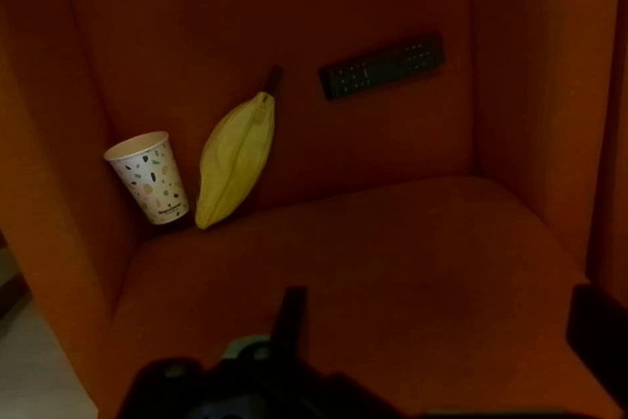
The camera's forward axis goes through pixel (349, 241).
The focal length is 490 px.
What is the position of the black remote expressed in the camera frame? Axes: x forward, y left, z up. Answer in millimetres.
714, -93, 270
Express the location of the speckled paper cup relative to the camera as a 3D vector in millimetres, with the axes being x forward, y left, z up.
644, 275, 107
